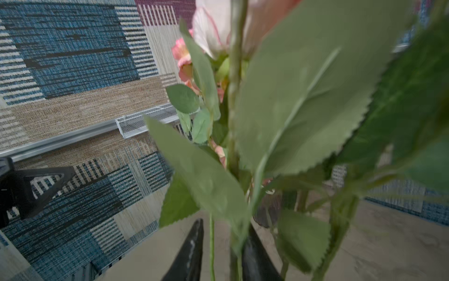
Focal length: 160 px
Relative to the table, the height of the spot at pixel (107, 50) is 59.8 centimeters.
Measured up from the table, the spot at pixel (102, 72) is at 53.9 centimeters.
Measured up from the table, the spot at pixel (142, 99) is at 43.7 centimeters.
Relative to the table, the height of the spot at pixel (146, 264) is 0.0 centimeters.
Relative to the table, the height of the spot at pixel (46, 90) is 52.0 centimeters.
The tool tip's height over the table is 33.9 centimeters.
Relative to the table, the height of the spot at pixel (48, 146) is 38.6 centimeters.
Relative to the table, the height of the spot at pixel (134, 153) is 27.2 centimeters.
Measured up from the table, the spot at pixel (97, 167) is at 27.8 centimeters.
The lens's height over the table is 41.3 centimeters.
